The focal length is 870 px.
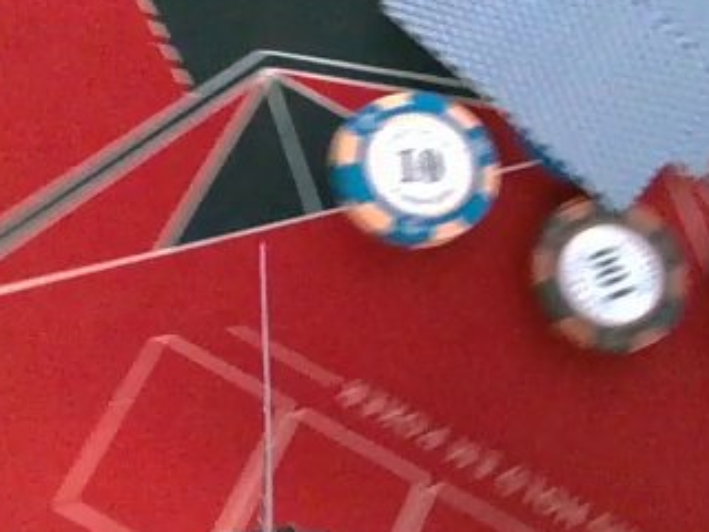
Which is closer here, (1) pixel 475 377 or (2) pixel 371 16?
(1) pixel 475 377

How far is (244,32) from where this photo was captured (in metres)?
0.236

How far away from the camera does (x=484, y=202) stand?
22.3 centimetres

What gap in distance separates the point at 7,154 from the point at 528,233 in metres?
0.138

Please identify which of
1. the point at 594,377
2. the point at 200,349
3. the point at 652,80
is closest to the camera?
the point at 200,349

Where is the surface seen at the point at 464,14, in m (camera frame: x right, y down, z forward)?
(0.030, -0.070, 0.246)

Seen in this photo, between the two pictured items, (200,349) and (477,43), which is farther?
(477,43)

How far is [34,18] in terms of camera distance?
22.2 cm

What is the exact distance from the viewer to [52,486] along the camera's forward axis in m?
0.190

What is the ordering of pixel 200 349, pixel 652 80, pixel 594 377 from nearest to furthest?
pixel 200 349 → pixel 594 377 → pixel 652 80

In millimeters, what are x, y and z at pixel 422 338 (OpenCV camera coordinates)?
(17, 18, 222)

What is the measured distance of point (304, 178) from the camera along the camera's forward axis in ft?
0.745

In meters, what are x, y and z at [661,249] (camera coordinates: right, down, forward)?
(0.079, -0.004, 0.234)

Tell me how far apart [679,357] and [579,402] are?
3.2 centimetres

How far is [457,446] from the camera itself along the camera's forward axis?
0.709 ft

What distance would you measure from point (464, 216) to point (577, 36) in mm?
72

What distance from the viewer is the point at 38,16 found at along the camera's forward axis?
222 mm

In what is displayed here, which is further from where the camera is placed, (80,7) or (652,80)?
(652,80)

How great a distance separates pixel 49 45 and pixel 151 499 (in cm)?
12.0

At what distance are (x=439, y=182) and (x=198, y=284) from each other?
6.5cm

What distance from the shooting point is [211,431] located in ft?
0.665

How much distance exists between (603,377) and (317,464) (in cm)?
7.9

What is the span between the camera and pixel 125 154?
8.54 inches
